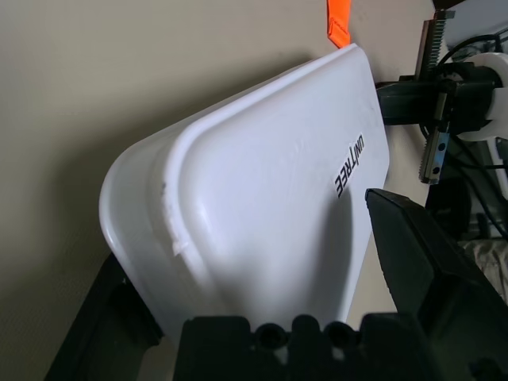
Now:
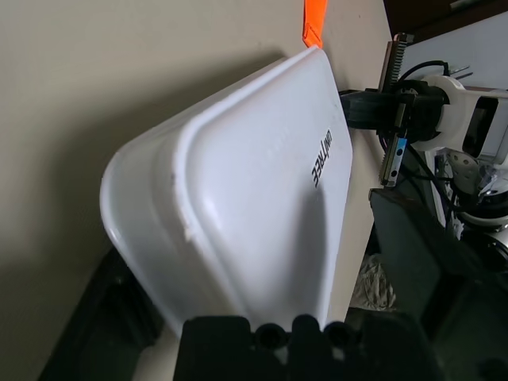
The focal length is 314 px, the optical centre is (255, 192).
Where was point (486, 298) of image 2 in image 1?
on the gripper
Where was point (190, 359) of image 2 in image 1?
on the gripper
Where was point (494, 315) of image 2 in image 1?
on the gripper
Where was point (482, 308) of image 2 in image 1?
on the gripper
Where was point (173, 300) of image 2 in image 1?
moved
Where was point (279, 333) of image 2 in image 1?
on the gripper
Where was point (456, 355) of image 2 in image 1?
on the gripper
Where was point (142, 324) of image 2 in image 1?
on the gripper
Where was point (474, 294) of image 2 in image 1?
on the gripper
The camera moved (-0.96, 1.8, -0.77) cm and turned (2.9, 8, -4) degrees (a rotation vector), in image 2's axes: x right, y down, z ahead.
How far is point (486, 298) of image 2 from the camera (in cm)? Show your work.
Same point in image 1: it moves with the camera, so can't triangulate
Depth ≈ 6.6 cm
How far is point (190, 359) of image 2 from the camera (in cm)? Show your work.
Same point in image 1: it moves with the camera, so can't triangulate
Depth ≈ 5.7 cm
